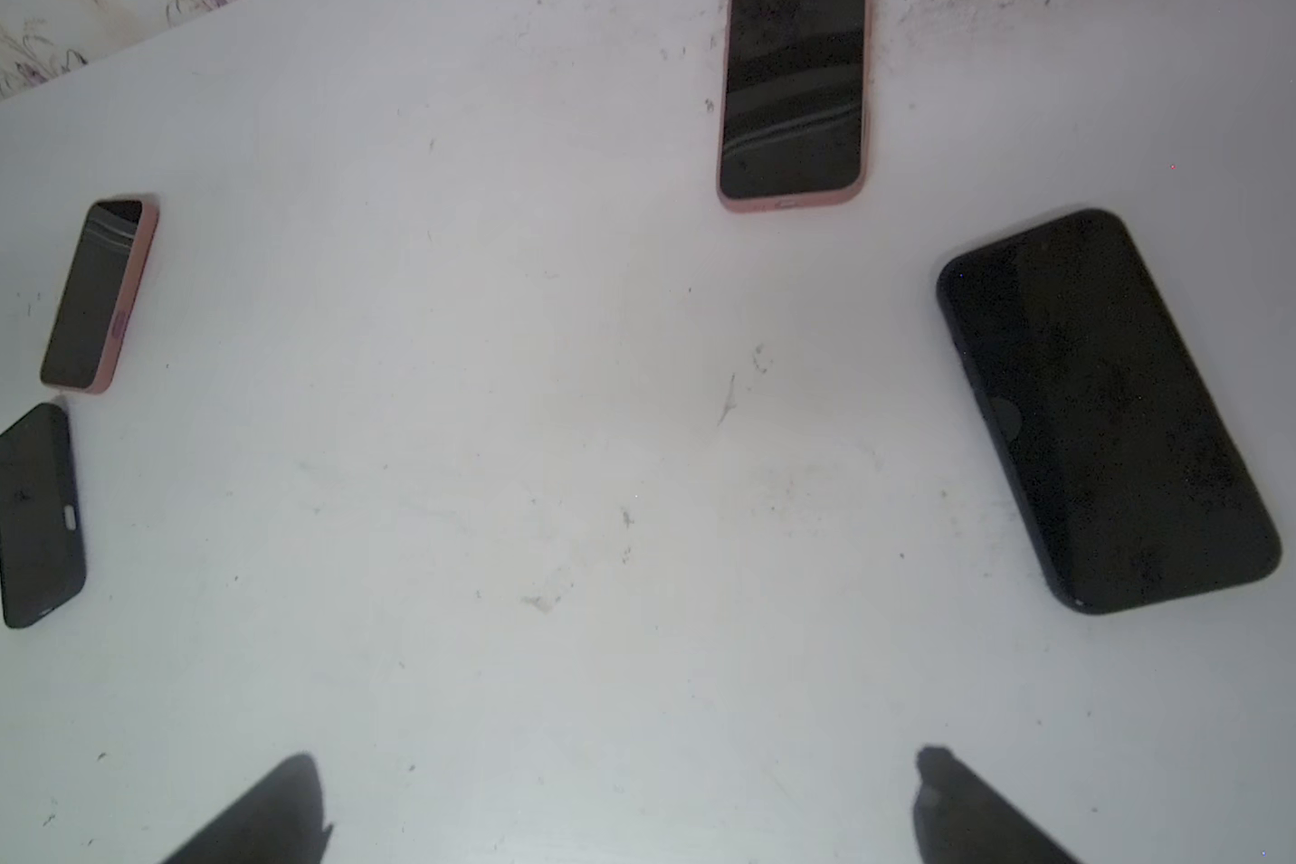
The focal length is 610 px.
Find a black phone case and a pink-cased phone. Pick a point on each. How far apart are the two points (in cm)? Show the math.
Black phone case: pixel (42, 570), depth ~ 44.2 cm
Pink-cased phone: pixel (72, 370), depth ~ 47.6 cm
Gap across the image ~ 13.9 cm
Depth gap = 47.6 - 44.2 = 3.4 cm
Straight-line distance = sqrt(gap across the image**2 + depth gap**2) = sqrt(13.9**2 + 3.4**2) = 14.3 cm
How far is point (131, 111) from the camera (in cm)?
53.7
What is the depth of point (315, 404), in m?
0.40
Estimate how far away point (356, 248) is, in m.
0.41
